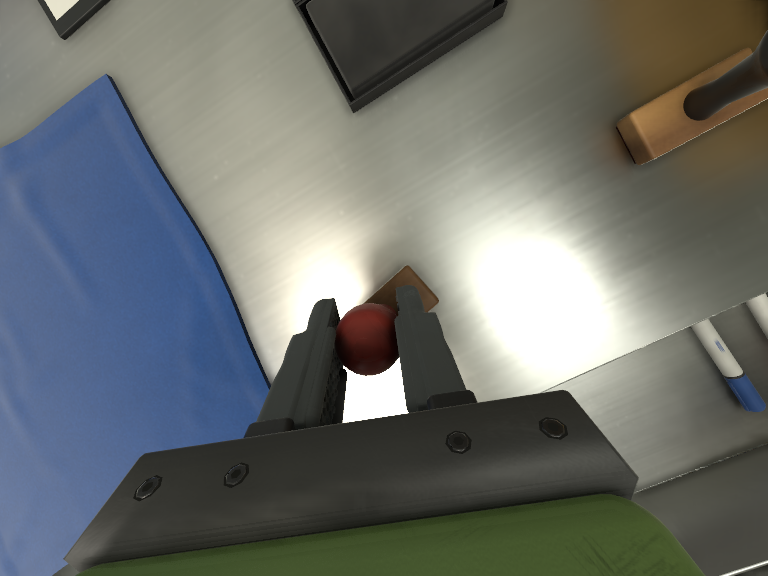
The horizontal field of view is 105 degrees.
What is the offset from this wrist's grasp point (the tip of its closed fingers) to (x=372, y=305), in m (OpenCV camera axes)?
(0.002, -0.007, -0.022)

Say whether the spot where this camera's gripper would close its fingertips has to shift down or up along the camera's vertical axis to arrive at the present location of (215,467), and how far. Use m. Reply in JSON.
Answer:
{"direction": "down", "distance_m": 0.022}

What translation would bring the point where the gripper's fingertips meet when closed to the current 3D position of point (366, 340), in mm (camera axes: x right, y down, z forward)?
(0, 6, -34)

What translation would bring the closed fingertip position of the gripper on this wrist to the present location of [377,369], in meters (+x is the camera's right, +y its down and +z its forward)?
(0.004, 0.019, -0.031)

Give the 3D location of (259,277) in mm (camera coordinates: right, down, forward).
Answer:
(-92, -8, 221)

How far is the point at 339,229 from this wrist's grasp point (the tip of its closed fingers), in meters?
0.084

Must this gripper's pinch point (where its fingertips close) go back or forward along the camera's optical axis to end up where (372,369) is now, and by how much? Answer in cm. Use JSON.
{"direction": "back", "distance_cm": 3.1}

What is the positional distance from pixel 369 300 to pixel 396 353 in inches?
2.49

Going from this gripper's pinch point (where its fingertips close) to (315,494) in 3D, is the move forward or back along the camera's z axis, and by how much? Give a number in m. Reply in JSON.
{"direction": "back", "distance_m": 0.101}

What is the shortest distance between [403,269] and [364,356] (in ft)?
0.238

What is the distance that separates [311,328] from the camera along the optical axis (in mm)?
122

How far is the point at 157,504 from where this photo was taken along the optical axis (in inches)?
2.16

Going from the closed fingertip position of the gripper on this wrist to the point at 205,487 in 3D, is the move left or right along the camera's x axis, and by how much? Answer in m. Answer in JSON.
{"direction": "left", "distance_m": 0.027}

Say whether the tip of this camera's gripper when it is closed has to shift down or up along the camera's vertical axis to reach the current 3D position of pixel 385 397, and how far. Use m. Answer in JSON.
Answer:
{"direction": "down", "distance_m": 0.066}

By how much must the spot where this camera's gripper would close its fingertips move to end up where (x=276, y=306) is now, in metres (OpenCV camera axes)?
(-0.073, -0.001, 0.068)

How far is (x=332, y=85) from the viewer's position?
203mm

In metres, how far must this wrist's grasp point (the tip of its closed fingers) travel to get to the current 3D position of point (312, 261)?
0.083

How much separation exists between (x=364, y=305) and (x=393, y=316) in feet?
0.045

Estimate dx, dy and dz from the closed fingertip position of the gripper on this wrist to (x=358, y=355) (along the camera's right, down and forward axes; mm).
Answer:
(-3, 13, -34)

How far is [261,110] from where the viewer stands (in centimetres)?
21.0
